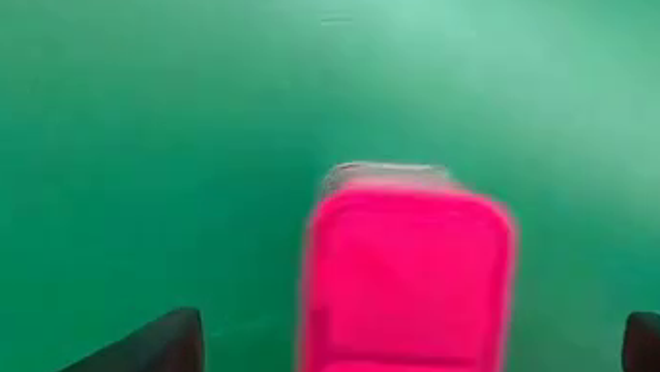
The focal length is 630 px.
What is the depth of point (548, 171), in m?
0.227
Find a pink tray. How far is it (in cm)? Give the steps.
Position in the image: (411, 254)
Edges: (302, 311), (505, 332)
Apparent size = √((505 − 302)² + (332 − 311)²) = 204 px
Physical size ≈ 5.0 cm
Distance from the camera = focal length × physical size / apparent size = 630 × 5.0 / 204 = 15.4 cm
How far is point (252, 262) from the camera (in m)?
0.232
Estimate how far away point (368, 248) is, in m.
0.147
